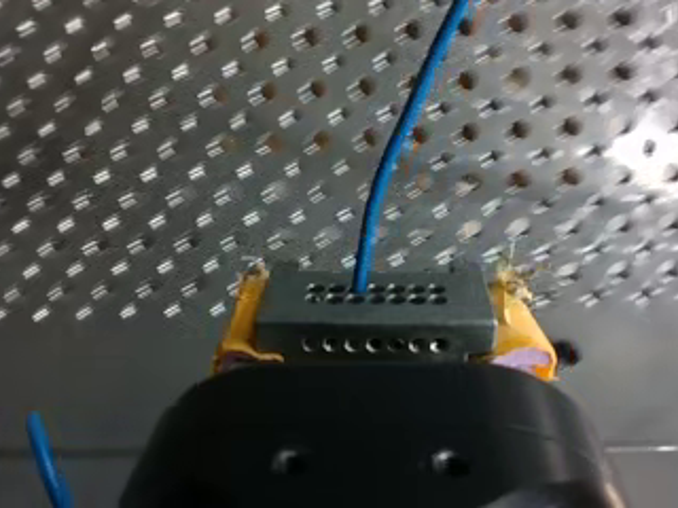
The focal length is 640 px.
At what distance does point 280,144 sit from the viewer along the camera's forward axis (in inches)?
11.01

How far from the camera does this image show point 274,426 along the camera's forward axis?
0.078 m

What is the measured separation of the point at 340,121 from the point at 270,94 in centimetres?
3.2

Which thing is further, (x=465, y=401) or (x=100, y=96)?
(x=100, y=96)

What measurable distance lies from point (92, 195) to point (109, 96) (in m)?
0.045

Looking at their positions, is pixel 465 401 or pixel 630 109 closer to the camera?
pixel 465 401

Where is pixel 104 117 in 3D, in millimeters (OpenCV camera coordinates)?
(-101, -59, 287)

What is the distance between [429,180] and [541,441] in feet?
0.678

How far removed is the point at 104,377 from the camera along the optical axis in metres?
0.317

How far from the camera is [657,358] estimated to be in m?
0.280

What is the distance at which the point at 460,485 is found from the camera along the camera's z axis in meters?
0.069

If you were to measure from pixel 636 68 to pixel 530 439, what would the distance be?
0.739 feet

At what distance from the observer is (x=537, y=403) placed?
0.082 metres

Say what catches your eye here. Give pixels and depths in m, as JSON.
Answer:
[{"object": "connector", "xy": [371, 312], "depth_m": 0.111}]

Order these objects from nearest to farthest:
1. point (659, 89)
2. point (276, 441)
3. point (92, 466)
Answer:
point (276, 441), point (659, 89), point (92, 466)

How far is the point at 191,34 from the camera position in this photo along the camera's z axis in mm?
273

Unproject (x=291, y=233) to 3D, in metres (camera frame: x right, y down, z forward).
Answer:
(-0.021, -0.009, 0.289)

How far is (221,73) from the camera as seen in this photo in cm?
27.6
